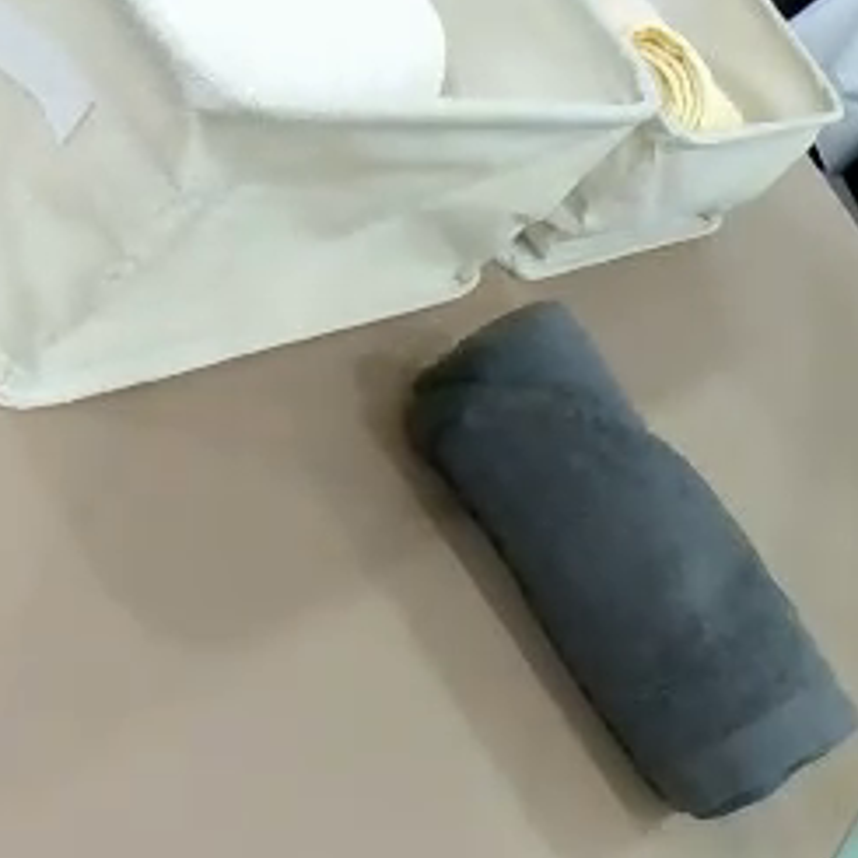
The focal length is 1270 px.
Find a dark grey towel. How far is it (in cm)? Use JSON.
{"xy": [660, 604], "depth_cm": 46.7}
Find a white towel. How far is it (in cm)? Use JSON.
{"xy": [278, 33], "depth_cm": 43.9}
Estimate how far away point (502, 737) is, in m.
0.464
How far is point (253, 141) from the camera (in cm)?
32.1
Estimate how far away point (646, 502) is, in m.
0.472
